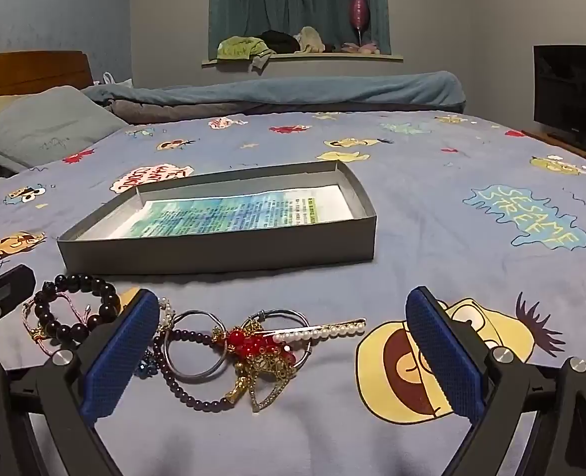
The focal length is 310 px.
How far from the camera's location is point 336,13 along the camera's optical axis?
2.35 m

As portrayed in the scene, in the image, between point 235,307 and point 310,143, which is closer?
point 235,307

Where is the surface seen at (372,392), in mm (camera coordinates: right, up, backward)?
(44, -85, -148)

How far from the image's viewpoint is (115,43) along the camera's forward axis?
1.74 metres

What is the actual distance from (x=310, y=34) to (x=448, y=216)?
2628 millimetres

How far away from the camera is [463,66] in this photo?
200.8 cm

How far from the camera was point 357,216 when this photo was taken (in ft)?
0.95

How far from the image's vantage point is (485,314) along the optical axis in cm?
17.6

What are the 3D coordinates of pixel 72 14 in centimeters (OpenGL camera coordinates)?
(-139.4, 137.6, -116.3)

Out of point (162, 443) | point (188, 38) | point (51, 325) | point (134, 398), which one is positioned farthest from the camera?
point (188, 38)

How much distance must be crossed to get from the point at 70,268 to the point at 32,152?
73.4cm

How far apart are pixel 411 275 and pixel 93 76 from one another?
226.3cm

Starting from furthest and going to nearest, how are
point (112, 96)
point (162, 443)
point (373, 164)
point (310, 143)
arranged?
point (112, 96), point (310, 143), point (373, 164), point (162, 443)

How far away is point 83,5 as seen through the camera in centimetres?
123.5

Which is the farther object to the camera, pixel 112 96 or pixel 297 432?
pixel 112 96

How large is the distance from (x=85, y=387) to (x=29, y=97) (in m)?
1.36

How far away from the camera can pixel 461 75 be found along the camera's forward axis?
6.717ft

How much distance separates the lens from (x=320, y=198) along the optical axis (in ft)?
1.21

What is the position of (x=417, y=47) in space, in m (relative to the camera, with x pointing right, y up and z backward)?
(1.036, 1.503, -1.984)

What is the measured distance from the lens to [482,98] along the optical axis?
75.37 inches

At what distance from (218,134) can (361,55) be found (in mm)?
1811

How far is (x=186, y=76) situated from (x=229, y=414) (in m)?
2.58

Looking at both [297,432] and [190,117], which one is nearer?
[297,432]
